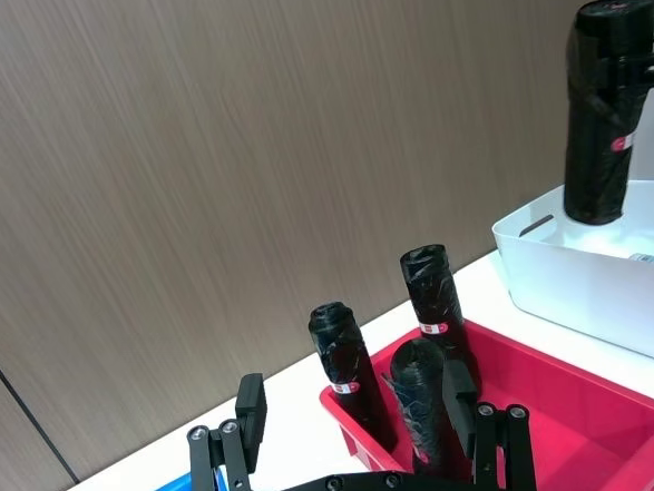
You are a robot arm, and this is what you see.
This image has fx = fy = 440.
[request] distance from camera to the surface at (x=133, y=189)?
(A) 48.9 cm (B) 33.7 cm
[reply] A
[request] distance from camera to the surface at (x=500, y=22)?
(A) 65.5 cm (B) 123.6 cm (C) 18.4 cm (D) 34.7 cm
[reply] A
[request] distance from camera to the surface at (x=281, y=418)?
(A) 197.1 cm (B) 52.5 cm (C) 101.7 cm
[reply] B
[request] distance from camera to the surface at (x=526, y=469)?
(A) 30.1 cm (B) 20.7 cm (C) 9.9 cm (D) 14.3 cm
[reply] D
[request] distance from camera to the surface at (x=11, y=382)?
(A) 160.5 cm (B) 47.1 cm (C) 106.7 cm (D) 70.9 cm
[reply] B
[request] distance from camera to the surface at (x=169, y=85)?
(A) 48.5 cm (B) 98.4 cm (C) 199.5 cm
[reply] A
